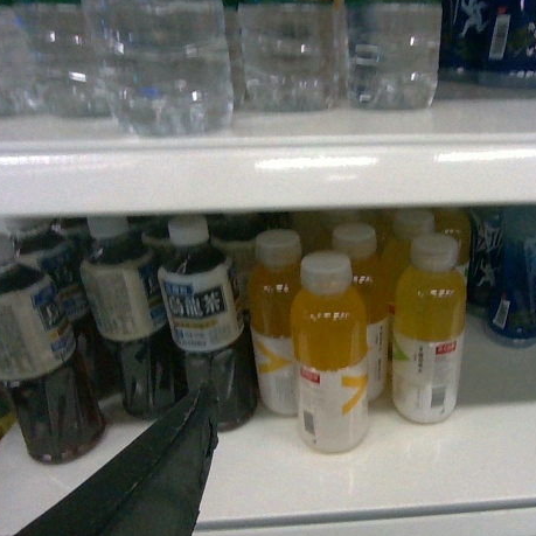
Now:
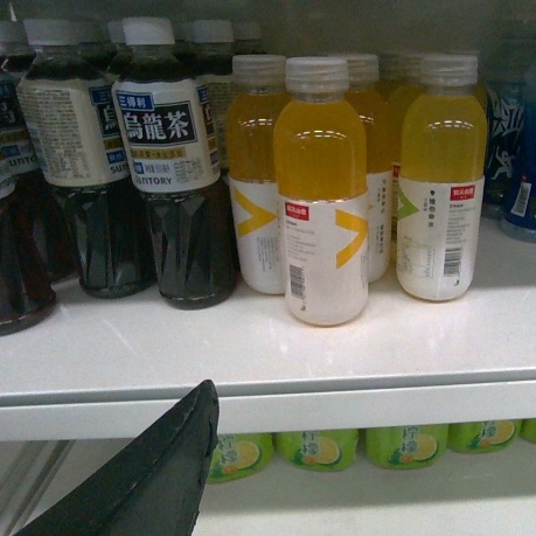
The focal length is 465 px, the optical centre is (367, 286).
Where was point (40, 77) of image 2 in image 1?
[100, 263]
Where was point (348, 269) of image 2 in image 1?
[351, 413]
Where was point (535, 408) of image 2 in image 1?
[504, 530]
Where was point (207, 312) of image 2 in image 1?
[232, 435]
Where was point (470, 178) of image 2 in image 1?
[451, 336]
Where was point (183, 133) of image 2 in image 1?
[216, 308]
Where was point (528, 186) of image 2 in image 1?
[507, 303]
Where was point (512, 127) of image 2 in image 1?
[494, 245]
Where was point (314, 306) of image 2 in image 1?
[323, 441]
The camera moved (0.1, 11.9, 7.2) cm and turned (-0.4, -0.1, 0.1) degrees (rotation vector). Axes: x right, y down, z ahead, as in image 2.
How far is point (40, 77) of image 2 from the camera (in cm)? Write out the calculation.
Same point in image 1: (100, 263)
Lens distortion: too large to triangulate
Depth: about 30.9 cm
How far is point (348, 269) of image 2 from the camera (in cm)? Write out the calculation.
Same point in image 1: (351, 413)
Lens distortion: small
Corrected for the turn = (351, 413) rotated by (0.4, 0.1, -0.1) degrees = (352, 410)
Parallax in y = 410 - 269 = 141 px
Pixels from centre = 410 - 286 = 124 px
Depth = (focal length * move down - pixels from centre * move ahead) / parallax = (465 * 11.9 - 124 * 7.2) / 141 = (5533.5 - 892.8) / 141 = 4640.7 / 141 = 32.9 cm
